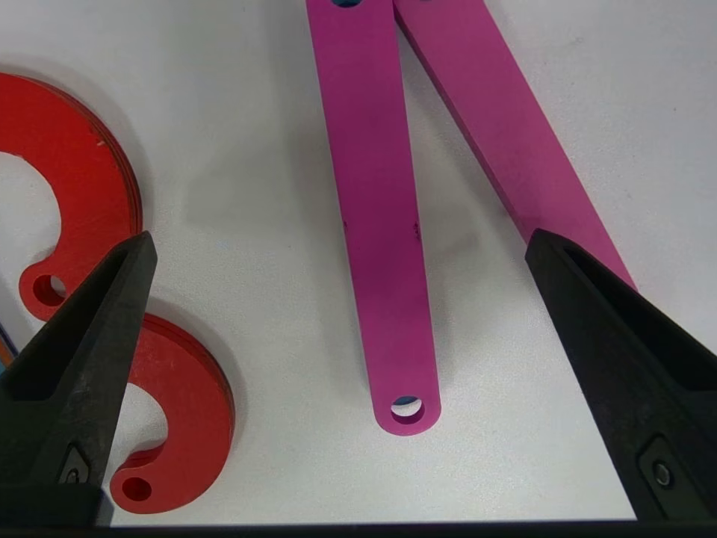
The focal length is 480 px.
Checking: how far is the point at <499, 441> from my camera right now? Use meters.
About 0.161 meters
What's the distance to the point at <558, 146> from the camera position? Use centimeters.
About 12.8 centimeters
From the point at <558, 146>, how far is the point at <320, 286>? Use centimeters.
About 7.3 centimeters
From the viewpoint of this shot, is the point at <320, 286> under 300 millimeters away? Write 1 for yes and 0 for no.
1
